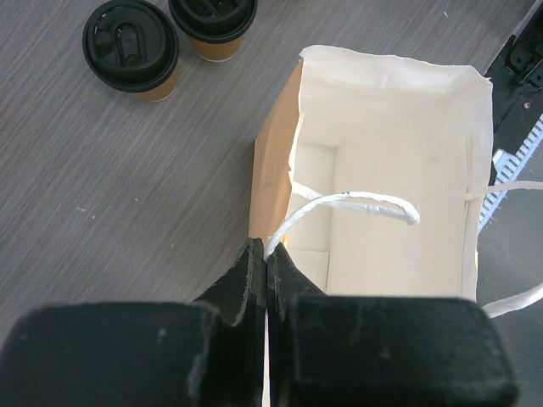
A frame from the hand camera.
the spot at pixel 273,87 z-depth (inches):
17.1
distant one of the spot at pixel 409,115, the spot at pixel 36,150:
spot at pixel 36,150
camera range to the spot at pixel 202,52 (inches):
15.5
